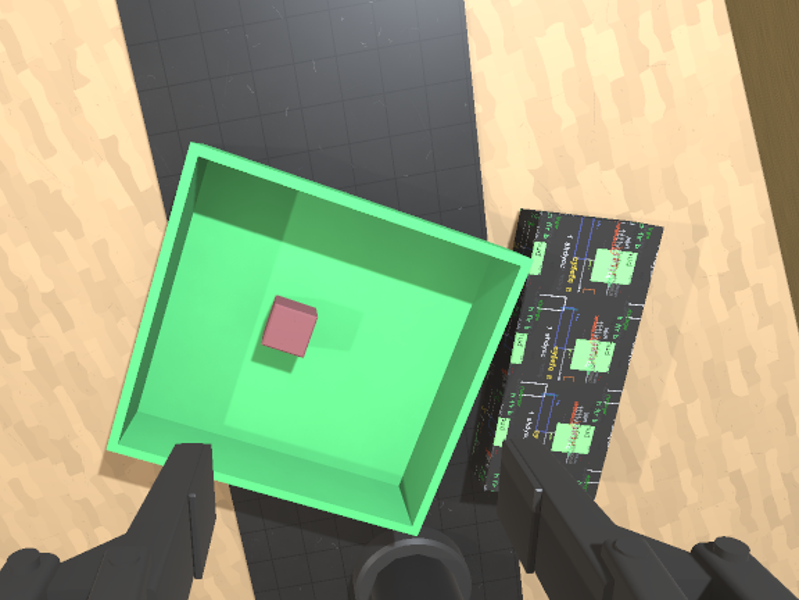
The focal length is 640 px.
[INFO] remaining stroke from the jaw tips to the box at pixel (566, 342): 0.274 m
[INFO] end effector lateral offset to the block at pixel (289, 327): Left: 0.022 m
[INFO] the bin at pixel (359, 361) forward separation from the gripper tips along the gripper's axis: 0.304 m
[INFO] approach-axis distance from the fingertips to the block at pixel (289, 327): 0.274 m
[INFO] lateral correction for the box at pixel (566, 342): Right: 0.160 m
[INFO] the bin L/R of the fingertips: Right
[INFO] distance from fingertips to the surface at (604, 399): 0.347 m
